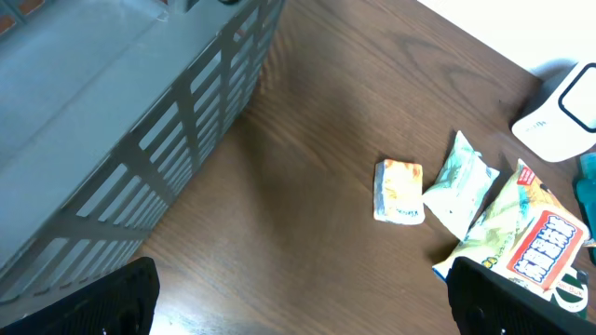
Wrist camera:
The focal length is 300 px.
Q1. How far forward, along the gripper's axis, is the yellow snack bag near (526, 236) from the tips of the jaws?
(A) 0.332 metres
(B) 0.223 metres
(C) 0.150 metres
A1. B

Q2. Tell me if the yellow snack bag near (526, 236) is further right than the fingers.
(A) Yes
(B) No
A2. A

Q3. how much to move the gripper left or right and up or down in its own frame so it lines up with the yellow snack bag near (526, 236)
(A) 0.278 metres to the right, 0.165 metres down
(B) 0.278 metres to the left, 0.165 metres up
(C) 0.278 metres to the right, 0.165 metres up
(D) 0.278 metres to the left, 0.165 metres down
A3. A

